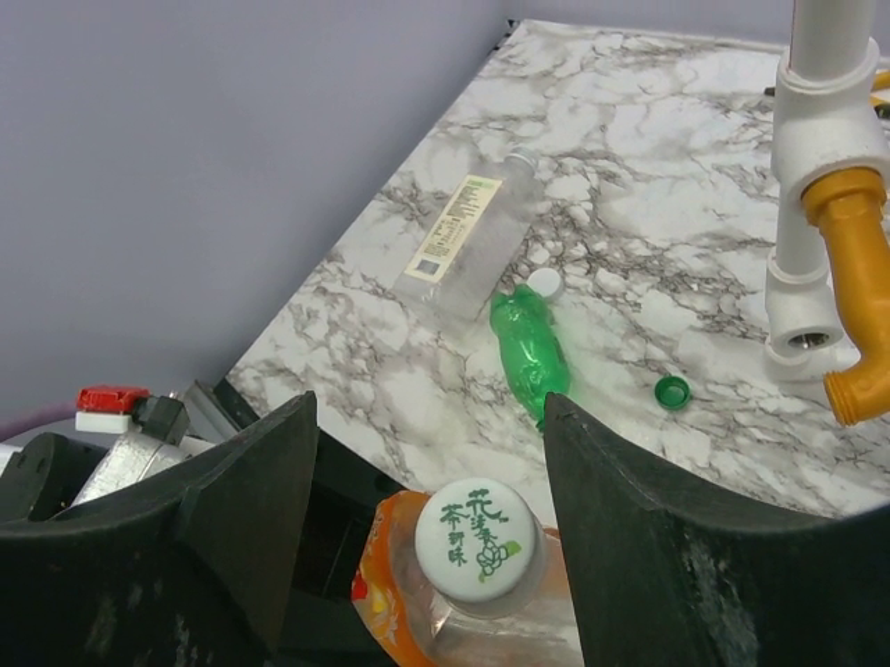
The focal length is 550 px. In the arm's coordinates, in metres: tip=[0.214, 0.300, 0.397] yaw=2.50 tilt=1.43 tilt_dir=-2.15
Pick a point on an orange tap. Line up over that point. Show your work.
Orange tap: at (844, 202)
Going straight down, the gripper lands at: (630, 579)
Offset right in the picture ~ 0.141 m
Offset up in the picture ~ 0.093 m
Picture right, in the arm's axes = (cos(yaw), sin(yaw)) = (cos(2.50), sin(2.50)) = (-0.801, 0.598)
Picture up, in the arm's axes = (-sin(yaw), cos(yaw)) = (-0.598, -0.801)
Move = offset right * picture right + offset up * picture up = 0.141 * (-0.801, 0.598) + 0.093 * (-0.598, -0.801) = (-0.169, 0.010) m
Goal = tip + move = (0.214, 0.300) + (-0.169, 0.010) = (0.045, 0.310) m
Length of the move = sqrt((-0.169)**2 + 0.010**2) = 0.169 m
Lined up to begin with (within 0.02 m)? 0.169 >= 0.02, so no
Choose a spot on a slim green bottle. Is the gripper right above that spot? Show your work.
Slim green bottle: at (533, 357)
Going straight down, the gripper lands at: (630, 579)
Offset right in the picture ~ -0.049 m
Offset up in the picture ~ 0.191 m
Picture right, in the arm's axes = (cos(yaw), sin(yaw)) = (cos(2.50), sin(2.50)) = (-0.801, 0.598)
Picture up, in the arm's axes = (-sin(yaw), cos(yaw)) = (-0.598, -0.801)
Move = offset right * picture right + offset up * picture up = -0.049 * (-0.801, 0.598) + 0.191 * (-0.598, -0.801) = (-0.075, -0.182) m
Goal = tip + move = (0.214, 0.300) + (-0.075, -0.182) = (0.139, 0.118) m
Length of the move = sqrt((-0.075)**2 + (-0.182)**2) = 0.197 m
Lined up (within 0.02 m)? 0.197 >= 0.02, so no
